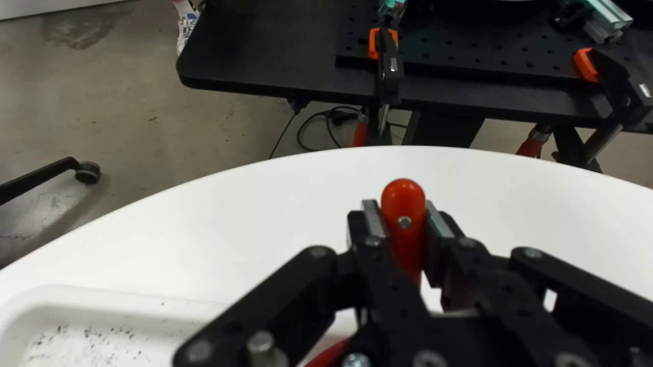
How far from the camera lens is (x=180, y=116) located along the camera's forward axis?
129.5 cm

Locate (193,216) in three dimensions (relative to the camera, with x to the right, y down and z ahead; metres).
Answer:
(-0.098, 0.025, 0.277)

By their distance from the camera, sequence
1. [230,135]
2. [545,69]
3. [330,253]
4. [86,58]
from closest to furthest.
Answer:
[330,253] < [545,69] < [230,135] < [86,58]

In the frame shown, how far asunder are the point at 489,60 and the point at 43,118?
144.0cm

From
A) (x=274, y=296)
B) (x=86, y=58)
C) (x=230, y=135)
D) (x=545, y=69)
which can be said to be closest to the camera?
(x=274, y=296)

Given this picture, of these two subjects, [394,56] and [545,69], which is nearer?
[394,56]

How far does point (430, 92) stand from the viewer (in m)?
0.36

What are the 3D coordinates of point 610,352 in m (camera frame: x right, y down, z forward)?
(0.076, 0.045, 0.099)

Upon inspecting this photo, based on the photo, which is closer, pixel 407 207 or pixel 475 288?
pixel 475 288

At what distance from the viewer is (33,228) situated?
104.4 cm

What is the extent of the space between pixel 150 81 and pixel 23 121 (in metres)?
0.42

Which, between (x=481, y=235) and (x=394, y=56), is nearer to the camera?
(x=481, y=235)

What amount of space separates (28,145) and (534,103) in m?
1.43

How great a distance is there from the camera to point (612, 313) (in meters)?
0.10

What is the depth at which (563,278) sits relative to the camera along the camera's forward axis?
0.11 m

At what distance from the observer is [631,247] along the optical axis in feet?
0.94

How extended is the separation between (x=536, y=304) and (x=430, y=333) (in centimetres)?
3.2

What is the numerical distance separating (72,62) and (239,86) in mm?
1439

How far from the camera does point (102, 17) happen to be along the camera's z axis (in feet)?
5.25

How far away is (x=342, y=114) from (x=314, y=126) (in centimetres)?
11.3

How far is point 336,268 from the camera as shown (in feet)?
0.40

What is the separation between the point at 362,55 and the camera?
366 millimetres

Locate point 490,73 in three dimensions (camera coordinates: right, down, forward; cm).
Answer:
(16.0, -10.7, 36.4)
